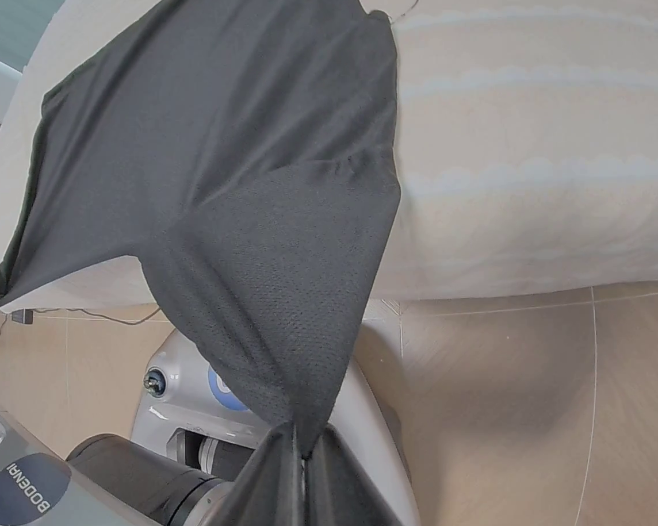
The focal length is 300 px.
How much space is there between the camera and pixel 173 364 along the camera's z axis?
0.414m

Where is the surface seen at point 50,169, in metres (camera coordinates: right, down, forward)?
(-0.425, -0.151, 0.333)

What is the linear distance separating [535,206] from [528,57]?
12.1 cm

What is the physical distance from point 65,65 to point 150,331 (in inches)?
28.78

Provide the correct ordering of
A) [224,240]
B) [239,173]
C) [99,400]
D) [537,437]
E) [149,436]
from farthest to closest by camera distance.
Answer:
[99,400]
[537,437]
[149,436]
[239,173]
[224,240]

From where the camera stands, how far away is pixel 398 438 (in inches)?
21.31

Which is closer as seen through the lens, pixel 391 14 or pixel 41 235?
pixel 391 14

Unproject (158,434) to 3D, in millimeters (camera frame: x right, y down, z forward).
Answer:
(-278, 286, 402)

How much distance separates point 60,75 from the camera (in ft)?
1.405

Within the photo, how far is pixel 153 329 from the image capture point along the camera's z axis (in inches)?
29.95

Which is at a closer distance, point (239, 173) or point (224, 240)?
point (224, 240)

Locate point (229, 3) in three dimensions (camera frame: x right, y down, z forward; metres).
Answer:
(-0.110, -0.314, 0.278)

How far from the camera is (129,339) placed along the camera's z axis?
0.783 metres

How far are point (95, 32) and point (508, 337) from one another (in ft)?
3.436

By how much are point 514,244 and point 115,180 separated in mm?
381

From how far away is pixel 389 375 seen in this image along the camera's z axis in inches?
22.67

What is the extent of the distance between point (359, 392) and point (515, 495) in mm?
450

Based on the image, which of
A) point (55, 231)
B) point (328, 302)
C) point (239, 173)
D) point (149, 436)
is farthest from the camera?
point (149, 436)

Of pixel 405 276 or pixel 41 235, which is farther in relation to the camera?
pixel 41 235

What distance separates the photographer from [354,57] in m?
0.214

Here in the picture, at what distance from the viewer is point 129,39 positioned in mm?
333

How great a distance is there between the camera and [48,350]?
3.002 ft

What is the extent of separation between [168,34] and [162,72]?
82 millimetres
